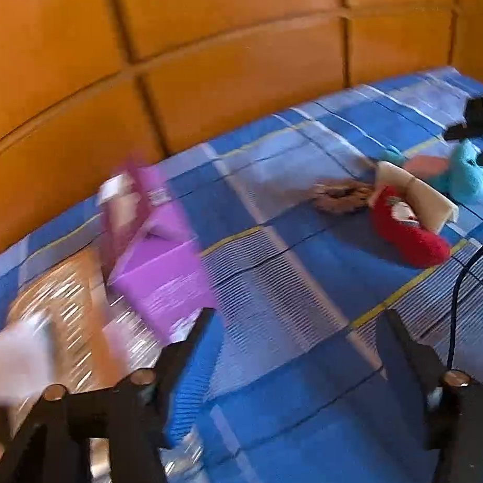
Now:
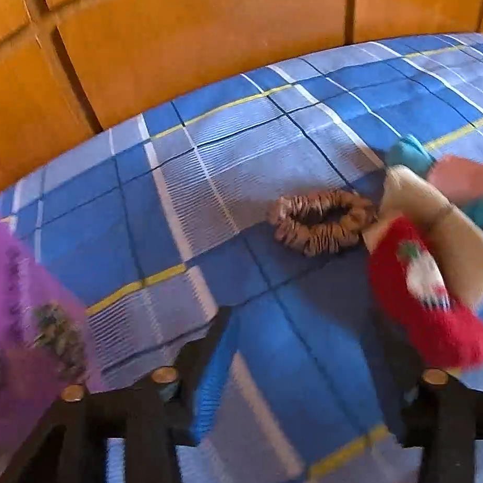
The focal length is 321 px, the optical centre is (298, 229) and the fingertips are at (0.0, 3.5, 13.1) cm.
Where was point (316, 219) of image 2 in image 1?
[339, 194]
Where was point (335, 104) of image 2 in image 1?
[342, 132]
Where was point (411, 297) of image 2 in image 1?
[395, 221]
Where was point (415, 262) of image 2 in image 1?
[396, 205]
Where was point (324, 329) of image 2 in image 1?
[351, 251]
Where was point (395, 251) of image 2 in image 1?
[384, 202]
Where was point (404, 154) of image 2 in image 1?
[387, 156]
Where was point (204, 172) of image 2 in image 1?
[264, 175]
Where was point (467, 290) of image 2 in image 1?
[430, 223]
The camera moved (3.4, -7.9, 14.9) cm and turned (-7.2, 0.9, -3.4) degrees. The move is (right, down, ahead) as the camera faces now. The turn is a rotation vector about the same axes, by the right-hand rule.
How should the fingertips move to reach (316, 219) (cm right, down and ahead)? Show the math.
Same point in image 1: (339, 194)
Lens distortion: small
Corrected for the turn = (339, 194) rotated by (7.2, -0.9, 3.4) degrees = (338, 155)
Shift in y = 155 − 219 = -64 px
Pixels from centre = 155 − 229 = -74 px
Depth = (focal length × move down − pixels from centre × move ahead) / shift = (321 × (-7.9) − (-74) × 14.9) / (-64) = (-2535.9 − (-1102.6)) / (-64) = -1433.3 / (-64) = 22.4 cm
Right of the camera = (x − centre x) × depth / focal length = (316 − 298) × 22.4 / 321 = 1.3 cm
Down from the camera = (y − centre y) × depth / focal length = (219 − 229) × 22.4 / 321 = -0.7 cm
From the fingertips = (right, down, depth) − fingertips = (1.3, -0.7, 22.4) − (0.0, 3.5, 13.1) = (1.3, -4.2, 9.3) cm
Between the fingers? no
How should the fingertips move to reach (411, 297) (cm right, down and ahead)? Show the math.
Same point in image 1: (395, 221)
Lens distortion: small
Corrected for the turn = (395, 221) rotated by (7.2, -0.9, 3.4) degrees = (392, 186)
Shift in y = 186 − 297 = -111 px
Pixels from centre = 186 − 229 = -43 px
Depth = (focal length × move down − pixels from centre × move ahead) / shift = (321 × (-7.9) − (-43) × 14.9) / (-111) = (-2535.9 − (-640.7)) / (-111) = -1895.2 / (-111) = 17.1 cm
Right of the camera ≈ 6.4 cm
Down from the camera ≈ 3.9 cm
From the fingertips = (right, down, depth) − fingertips = (6.4, 3.9, 17.1) − (0.0, 3.5, 13.1) = (6.4, 0.4, 4.0) cm
Between the fingers? no
